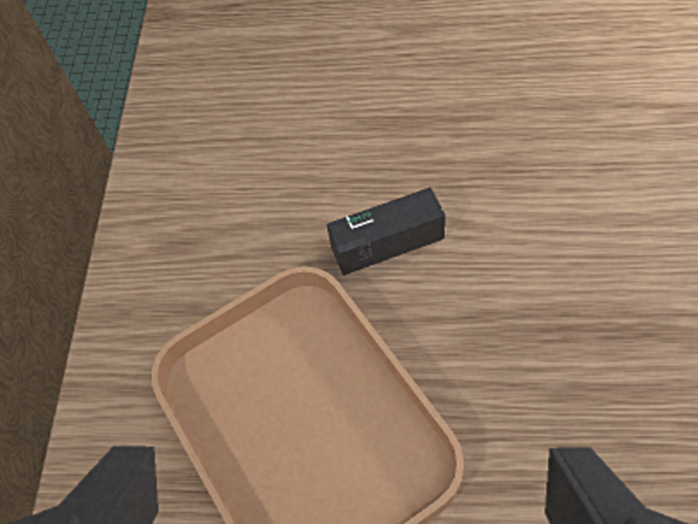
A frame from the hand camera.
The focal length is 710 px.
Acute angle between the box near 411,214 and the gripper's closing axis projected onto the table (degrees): 20°
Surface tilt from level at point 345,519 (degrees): 0°
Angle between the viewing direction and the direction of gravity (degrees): 30°
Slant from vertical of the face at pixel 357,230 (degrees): 90°
